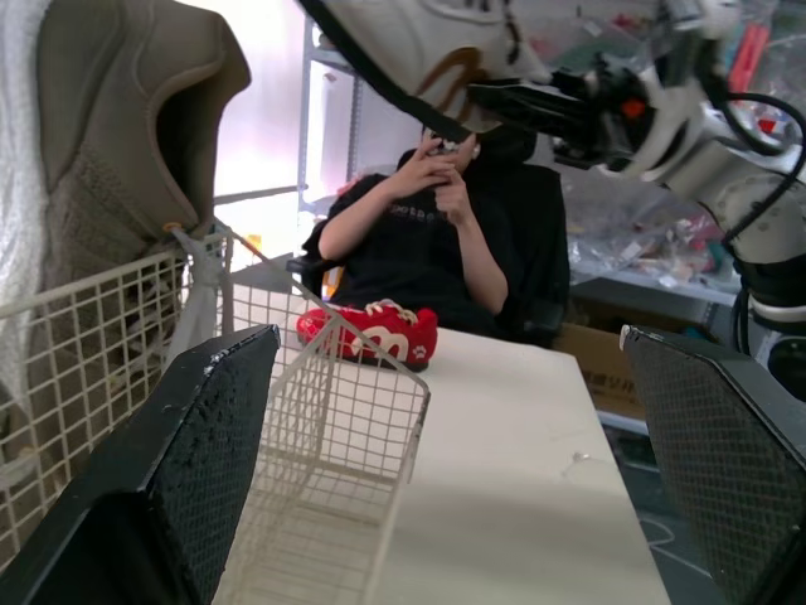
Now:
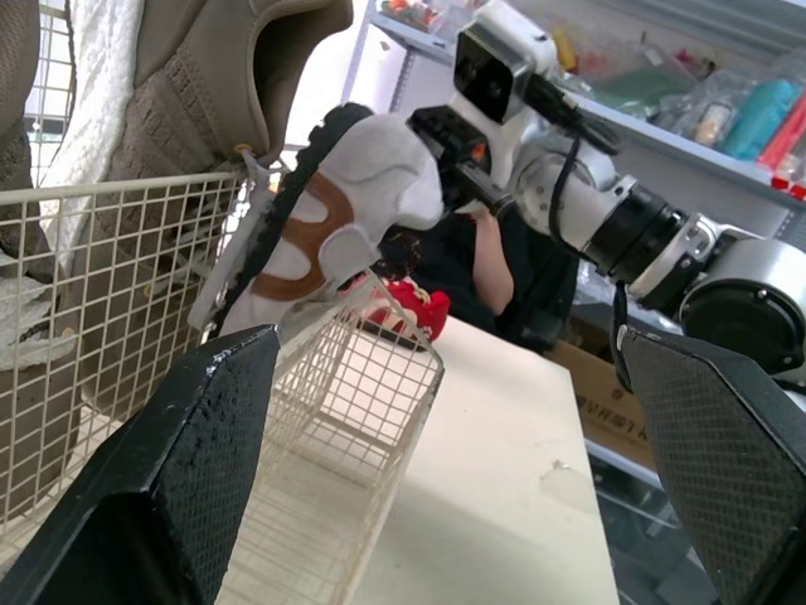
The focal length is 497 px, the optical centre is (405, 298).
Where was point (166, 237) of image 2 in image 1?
[114, 331]
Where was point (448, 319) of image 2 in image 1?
[441, 332]
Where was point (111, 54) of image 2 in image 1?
[19, 167]
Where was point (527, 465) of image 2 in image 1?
[546, 465]
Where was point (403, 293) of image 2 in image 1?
[388, 318]
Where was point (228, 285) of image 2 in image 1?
hidden
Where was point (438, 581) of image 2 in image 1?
out of view
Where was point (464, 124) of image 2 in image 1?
moved
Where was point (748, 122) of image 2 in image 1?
hidden
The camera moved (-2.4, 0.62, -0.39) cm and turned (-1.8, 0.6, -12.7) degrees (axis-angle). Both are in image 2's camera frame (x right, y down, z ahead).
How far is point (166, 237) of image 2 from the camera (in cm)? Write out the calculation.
In image 1: (114, 331)
Lens distortion: small
Without the rotation = (114, 331) rotated by (1.8, -0.6, 12.7) degrees = (108, 250)
Parallax in x = 108 - 166 = -58 px
Pixels from centre = 108 - 405 = -297 px
Depth = (focal length * move right - pixels from centre * move ahead) / parallax = (497 * (-2.4) - (-297) * (-0.39)) / (-58) = (-1192.8 - 115.83) / (-58) = -1308.63 / (-58) = 22.6 cm
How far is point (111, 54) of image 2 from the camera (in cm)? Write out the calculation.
In image 1: (19, 167)
Lens distortion: small
Without the rotation = (19, 167) rotated by (1.8, -0.6, 12.7) degrees = (47, 65)
Parallax in x = 47 - 111 = -64 px
Pixels from centre = 47 - 405 = -358 px
Depth = (focal length * move right - pixels from centre * move ahead) / parallax = (497 * (-2.4) - (-358) * (-0.39)) / (-64) = (-1192.8 - 139.62) / (-64) = -1332.42 / (-64) = 20.8 cm
